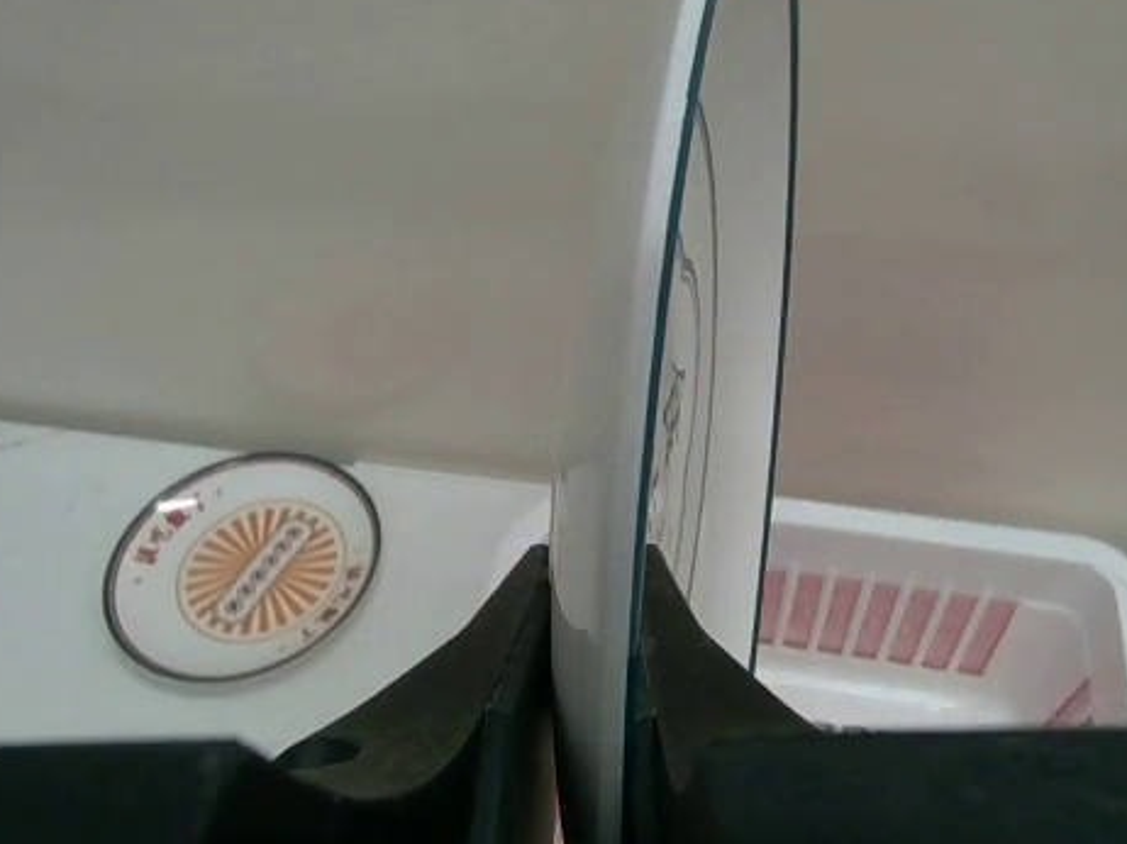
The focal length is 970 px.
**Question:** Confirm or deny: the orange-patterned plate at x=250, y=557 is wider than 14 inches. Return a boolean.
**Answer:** False

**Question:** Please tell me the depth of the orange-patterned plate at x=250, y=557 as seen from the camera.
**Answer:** 25.3 inches

